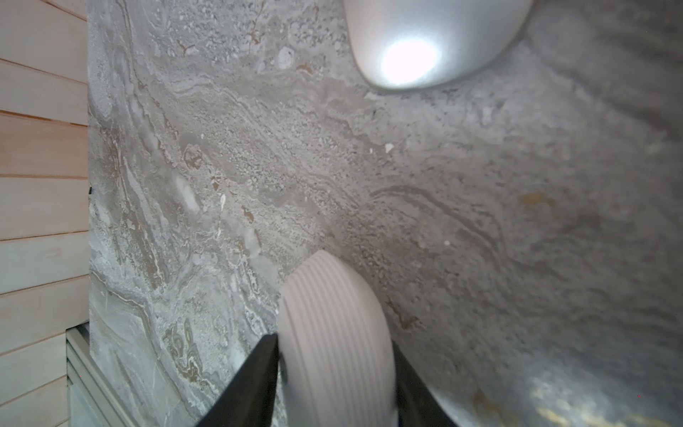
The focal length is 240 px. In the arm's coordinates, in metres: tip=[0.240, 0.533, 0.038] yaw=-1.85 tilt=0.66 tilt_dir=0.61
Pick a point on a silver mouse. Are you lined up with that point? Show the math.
Silver mouse: pixel (436, 40)
Going straight down, the gripper lands at: (329, 346)
Offset right in the picture ≈ 0.035 m
Offset up in the picture ≈ 0.104 m
Picture right, in the arm's axes = (cos(yaw), sin(yaw)) = (cos(-1.85), sin(-1.85)) = (-0.276, -0.961)
Picture up, in the arm's axes = (-sin(yaw), cos(yaw)) = (0.961, -0.276)
Move = offset right × picture right + offset up × picture up = 0.035 × (-0.276, -0.961) + 0.104 × (0.961, -0.276) = (0.090, -0.062) m
Goal = tip + move = (0.240, 0.533) + (0.090, -0.062) = (0.330, 0.471) m
Length of the move = √(0.090² + (-0.062)²) = 0.109 m
Lined up (within 0.02 m)? 0.109 ≥ 0.02, so no
